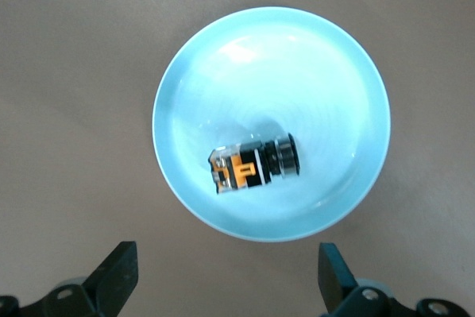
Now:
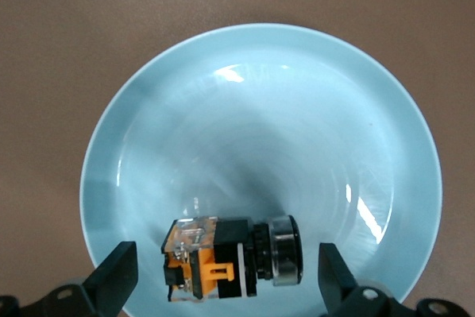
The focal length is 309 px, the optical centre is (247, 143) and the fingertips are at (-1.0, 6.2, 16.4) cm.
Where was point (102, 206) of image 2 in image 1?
[166, 147]
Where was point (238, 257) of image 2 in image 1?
[256, 158]
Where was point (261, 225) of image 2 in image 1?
[270, 142]
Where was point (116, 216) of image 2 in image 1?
[176, 152]
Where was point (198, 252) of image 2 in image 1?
[231, 158]
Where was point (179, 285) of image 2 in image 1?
[222, 182]
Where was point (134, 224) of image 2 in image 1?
[188, 157]
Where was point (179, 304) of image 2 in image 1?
[224, 194]
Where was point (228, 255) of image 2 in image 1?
[249, 158]
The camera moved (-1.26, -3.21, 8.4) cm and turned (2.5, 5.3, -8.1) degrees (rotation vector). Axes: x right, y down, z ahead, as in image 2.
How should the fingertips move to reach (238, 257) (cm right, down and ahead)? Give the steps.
In image 1: (256, 158)
Lens distortion: small
Corrected for the turn = (256, 158) rotated by (-2.5, -5.3, 8.1) degrees = (224, 171)
Disparity in y = 171 - 257 = -86 px
Pixels from centre = 171 - 143 = 28 px
Depth = (focal length * move down - pixels from centre * move ahead) / disparity = (309 * (-3.21) - 28 * 8.4) / (-86) = (-991.89 - 235.2) / (-86) = -1227.09 / (-86) = 14.3 cm
Right of the camera = (x - centre x) * depth / focal length = (238 - 247) * 14.3 / 309 = -0.4 cm
Down from the camera = (y - centre y) * depth / focal length = (257 - 143) * 14.3 / 309 = 5.3 cm
Offset = (right, down, depth) - fingertips = (-0.4, 5.3, 14.3) - (-1.0, 6.2, 16.4) = (0.6, -0.9, -2.1) cm
If I closed now, would that point be between the fingertips? maybe
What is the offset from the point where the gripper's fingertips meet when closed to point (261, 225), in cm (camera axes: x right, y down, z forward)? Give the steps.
In image 1: (270, 142)
Lens distortion: small
Corrected for the turn = (270, 142) rotated by (-2.5, -5.3, 8.1) degrees = (240, 157)
Disparity in y = 157 - 225 = -68 px
Pixels from centre = 157 - 143 = 14 px
Depth = (focal length * move down - pixels from centre * move ahead) / disparity = (309 * (-3.21) - 14 * 8.4) / (-68) = (-991.89 - 117.6) / (-68) = -1109.49 / (-68) = 16.3 cm
Right of the camera = (x - centre x) * depth / focal length = (261 - 247) * 16.3 / 309 = 0.7 cm
Down from the camera = (y - centre y) * depth / focal length = (225 - 143) * 16.3 / 309 = 4.3 cm
Offset = (right, down, depth) - fingertips = (0.7, 4.3, 16.3) - (-1.0, 6.2, 16.4) = (1.7, -1.9, -0.1) cm
If I closed now, would that point be between the fingertips? no
